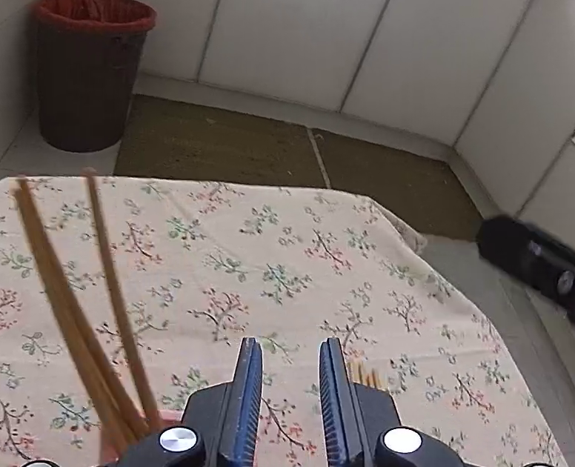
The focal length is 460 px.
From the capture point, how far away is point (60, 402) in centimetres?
28.5

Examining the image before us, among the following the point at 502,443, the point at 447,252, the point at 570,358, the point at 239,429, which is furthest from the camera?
the point at 447,252

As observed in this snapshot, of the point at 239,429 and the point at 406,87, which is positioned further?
the point at 406,87

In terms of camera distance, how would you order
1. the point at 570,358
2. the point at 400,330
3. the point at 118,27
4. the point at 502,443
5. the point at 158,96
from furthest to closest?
1. the point at 158,96
2. the point at 570,358
3. the point at 118,27
4. the point at 400,330
5. the point at 502,443

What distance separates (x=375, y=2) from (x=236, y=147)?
1.674 ft

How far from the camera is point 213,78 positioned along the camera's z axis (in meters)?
1.136

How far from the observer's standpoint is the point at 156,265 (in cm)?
40.9

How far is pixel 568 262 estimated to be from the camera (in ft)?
0.415

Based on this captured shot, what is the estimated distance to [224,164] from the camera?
1.037 m

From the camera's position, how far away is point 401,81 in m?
1.196

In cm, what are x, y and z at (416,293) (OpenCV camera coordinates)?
(14.6, 6.7, 50.3)

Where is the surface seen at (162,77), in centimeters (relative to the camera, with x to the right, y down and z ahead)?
(-32.4, -40.5, 111.0)

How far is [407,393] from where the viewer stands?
1.279ft

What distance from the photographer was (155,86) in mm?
1125

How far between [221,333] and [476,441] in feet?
0.838

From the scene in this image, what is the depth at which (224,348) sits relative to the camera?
0.371 metres

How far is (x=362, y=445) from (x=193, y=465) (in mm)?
32

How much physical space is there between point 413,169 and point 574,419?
0.834 meters

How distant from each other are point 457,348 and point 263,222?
24.9cm

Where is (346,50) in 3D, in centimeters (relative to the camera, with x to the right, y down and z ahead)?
(15.2, -47.8, 111.8)

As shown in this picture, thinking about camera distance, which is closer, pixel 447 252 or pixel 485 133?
pixel 447 252

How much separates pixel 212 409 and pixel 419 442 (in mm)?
43

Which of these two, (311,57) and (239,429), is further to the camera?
(311,57)
